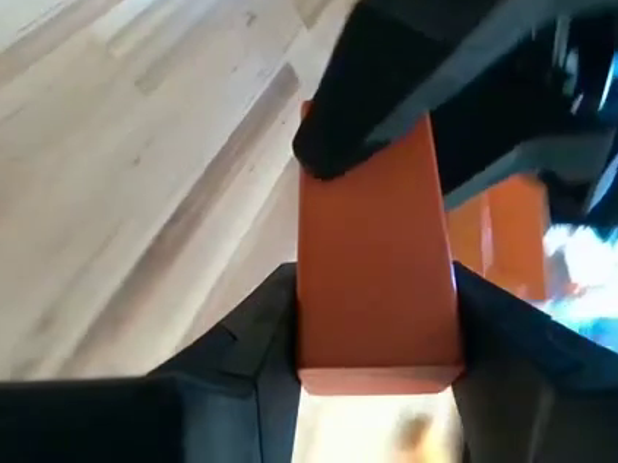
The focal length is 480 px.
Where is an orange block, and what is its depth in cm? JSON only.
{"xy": [377, 297], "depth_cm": 8.4}
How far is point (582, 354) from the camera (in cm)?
6.4
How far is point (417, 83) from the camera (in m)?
0.085
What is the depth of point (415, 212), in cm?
9.1
